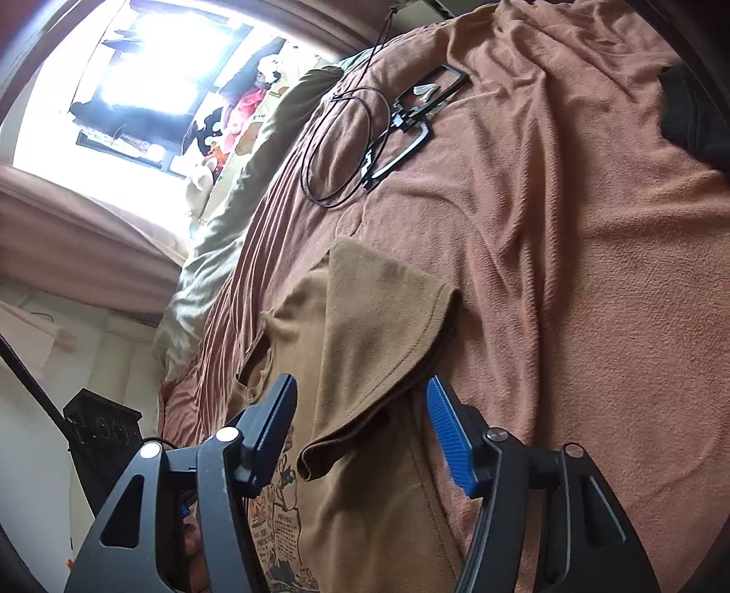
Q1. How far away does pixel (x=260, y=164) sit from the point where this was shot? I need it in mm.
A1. 739

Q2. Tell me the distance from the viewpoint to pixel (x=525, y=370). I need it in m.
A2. 0.115

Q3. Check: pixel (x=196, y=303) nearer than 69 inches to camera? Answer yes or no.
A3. Yes.

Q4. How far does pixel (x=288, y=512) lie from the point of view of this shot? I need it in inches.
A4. 8.9

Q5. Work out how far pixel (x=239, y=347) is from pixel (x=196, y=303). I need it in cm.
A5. 50.5

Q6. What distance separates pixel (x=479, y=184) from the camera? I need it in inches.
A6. 6.7

